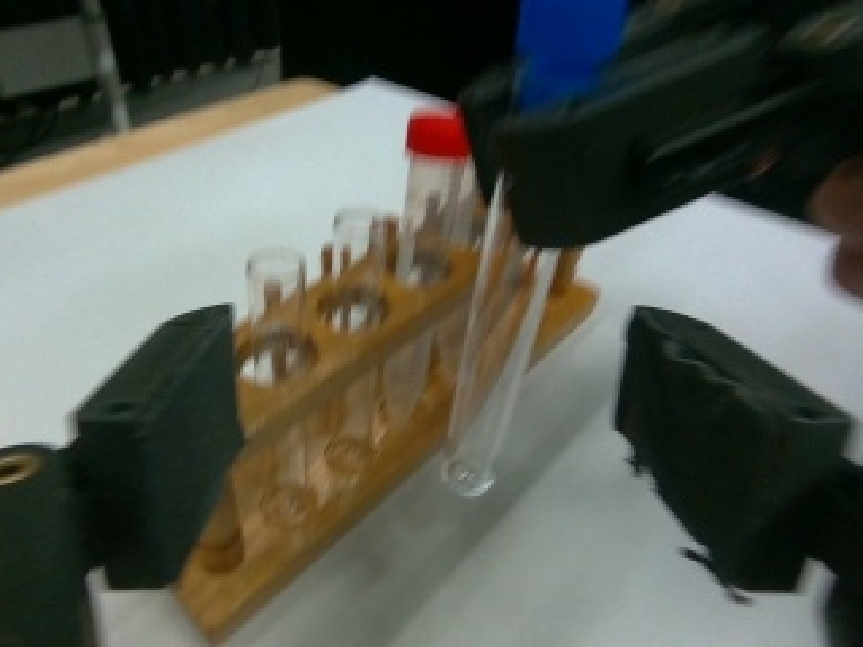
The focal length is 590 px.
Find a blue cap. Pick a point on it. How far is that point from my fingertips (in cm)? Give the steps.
Where the fingertips would meet: pixel (424, 363), depth ~ 11.4 cm
Blue cap: pixel (570, 31), depth ~ 9.2 cm
Ahead = object depth - fingertip depth = 9.2 - 11.4 = -2.2 cm
Right of the fingertips ~ 2.1 cm
Down from the fingertips ~ -5.4 cm
Straight-line distance = sqrt(ahead**2 + right**2 + down**2) = sqrt((-2.2)**2 + 2.1**2 + (-5.4)**2) = 6.2 cm
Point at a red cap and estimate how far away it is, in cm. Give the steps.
Pixel: (435, 133)
Opposite edges: (438, 111), (438, 157)
Apparent size = 157 - 111 = 46 px
True size ~ 1.4 cm
Depth = focal length * true size / apparent size = 590 * 1.4 / 46 = 18.0 cm
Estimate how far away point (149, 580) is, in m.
0.07
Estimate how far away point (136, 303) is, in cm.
30.7
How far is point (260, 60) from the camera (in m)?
2.50
